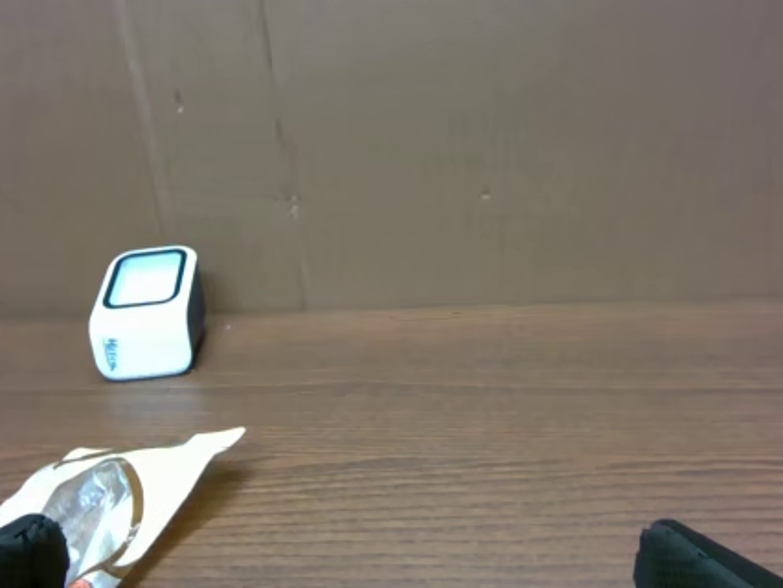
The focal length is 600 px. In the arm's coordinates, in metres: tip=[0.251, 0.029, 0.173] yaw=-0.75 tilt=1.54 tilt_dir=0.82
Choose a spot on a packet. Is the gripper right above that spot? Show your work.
Packet: at (113, 493)
Where the gripper would land: below the picture
Gap right in the picture ≈ -0.153 m
Gap up in the picture ≈ 0.191 m
Picture right, in the arm's axes = (cos(yaw), sin(yaw)) = (cos(-0.75), sin(-0.75)) = (0.732, -0.682)
Picture up, in the arm's axes = (-sin(yaw), cos(yaw)) = (0.682, 0.732)
Move = gap right · picture right + gap up · picture up = -0.153 · (0.732, -0.682) + 0.191 · (0.682, 0.732) = (0.018, 0.244) m
Target = tip + move = (0.251, 0.029) + (0.018, 0.244) = (0.269, 0.273) m
Distance to move = √(0.018² + 0.244²) = 0.245 m
Lined up (within 0.02 m)? 0.245 ≥ 0.02, so no
